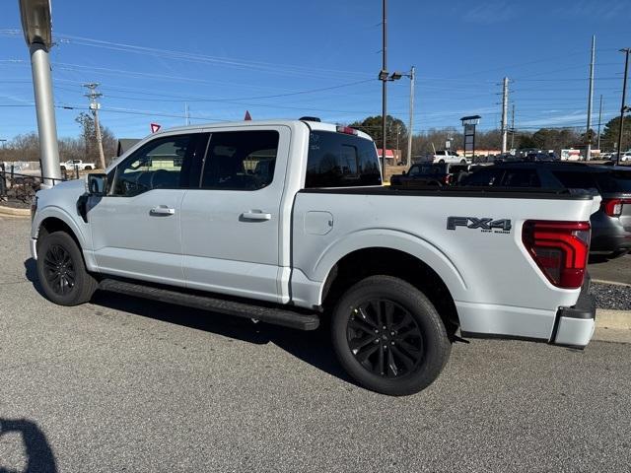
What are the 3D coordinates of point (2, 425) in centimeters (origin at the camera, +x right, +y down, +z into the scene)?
(-197, 119, 316)

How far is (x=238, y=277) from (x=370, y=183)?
1790mm

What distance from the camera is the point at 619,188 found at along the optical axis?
278 inches

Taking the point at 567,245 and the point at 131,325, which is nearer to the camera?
the point at 567,245

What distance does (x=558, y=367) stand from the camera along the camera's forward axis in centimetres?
411

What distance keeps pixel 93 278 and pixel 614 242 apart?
263 inches

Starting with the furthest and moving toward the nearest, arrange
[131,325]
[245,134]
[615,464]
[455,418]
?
1. [131,325]
2. [245,134]
3. [455,418]
4. [615,464]

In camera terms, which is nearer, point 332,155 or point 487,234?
point 487,234

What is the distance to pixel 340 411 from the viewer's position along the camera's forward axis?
134 inches

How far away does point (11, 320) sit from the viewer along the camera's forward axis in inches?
205

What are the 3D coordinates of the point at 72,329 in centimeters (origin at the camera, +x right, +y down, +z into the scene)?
(-239, 92, 494)

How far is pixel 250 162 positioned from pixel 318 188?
2.09 feet

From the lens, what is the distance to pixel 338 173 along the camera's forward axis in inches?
177

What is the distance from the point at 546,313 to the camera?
10.2ft

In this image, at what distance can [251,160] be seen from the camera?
4.19 metres

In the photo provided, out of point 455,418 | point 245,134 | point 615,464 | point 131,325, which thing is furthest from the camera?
point 131,325

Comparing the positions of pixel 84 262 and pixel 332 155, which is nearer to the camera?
pixel 332 155

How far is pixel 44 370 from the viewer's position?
400cm

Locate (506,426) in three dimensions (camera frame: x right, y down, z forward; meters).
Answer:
(1.22, 1.21, 3.20)

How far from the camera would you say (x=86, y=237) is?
5.20 meters

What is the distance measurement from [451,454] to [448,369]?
1.21 meters

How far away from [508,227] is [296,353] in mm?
2192

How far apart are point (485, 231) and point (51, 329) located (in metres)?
4.19
